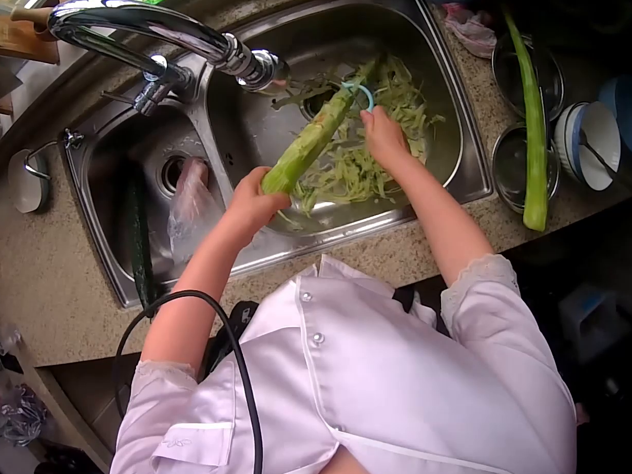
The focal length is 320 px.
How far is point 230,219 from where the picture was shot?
1.241 feet

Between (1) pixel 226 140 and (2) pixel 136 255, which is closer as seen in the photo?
(2) pixel 136 255

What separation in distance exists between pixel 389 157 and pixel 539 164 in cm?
24.3

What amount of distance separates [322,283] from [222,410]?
0.642 feet

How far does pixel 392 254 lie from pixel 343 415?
0.36m

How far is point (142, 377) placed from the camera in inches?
11.77

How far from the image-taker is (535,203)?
1.314 ft

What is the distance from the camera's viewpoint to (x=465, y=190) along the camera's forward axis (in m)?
0.57

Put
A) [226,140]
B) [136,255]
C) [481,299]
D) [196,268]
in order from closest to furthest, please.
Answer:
[481,299] < [196,268] < [136,255] < [226,140]

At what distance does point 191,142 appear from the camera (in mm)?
665

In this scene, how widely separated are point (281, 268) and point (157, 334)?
0.820 feet

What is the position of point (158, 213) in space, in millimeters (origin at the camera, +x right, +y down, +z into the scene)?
(-382, -59, 703)

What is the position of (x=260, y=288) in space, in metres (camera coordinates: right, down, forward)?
(-0.098, 0.091, 0.548)

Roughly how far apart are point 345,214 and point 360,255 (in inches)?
7.90

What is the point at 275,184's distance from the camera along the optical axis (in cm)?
43.4

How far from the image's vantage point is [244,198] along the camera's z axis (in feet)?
1.30

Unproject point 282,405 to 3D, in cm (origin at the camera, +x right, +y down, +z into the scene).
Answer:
(-2.3, 12.2, 20.6)

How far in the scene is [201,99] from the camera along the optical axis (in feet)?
1.66

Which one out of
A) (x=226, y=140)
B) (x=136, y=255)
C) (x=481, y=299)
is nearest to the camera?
(x=481, y=299)

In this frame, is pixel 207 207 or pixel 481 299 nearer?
pixel 481 299

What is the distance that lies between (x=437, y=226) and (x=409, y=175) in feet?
0.29

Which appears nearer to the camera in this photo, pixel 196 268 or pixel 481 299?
pixel 481 299

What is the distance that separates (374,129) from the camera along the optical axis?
48.2 cm
